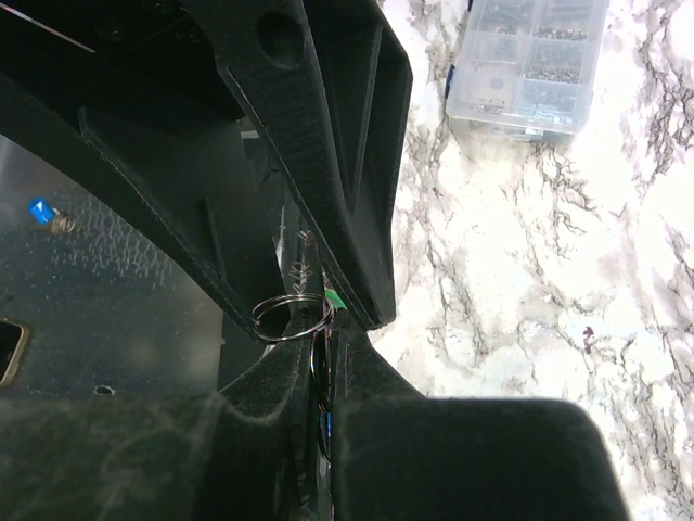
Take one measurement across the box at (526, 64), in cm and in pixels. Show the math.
Physical size ≈ 13.3 cm
Opposite edges: (459, 56), (593, 73)
Apparent size = √((593 - 459)² + (73 - 56)²) = 135 px
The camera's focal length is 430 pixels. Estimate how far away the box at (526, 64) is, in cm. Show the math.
Distance = focal length × physical size / apparent size = 430 × 13.3 / 135 = 42.4 cm
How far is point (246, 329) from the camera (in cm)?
12.9
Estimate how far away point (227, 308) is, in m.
0.12
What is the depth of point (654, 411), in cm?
36.3
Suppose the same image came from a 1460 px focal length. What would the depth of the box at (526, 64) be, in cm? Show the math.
Distance = focal length × physical size / apparent size = 1460 × 13.3 / 135 = 143.8 cm
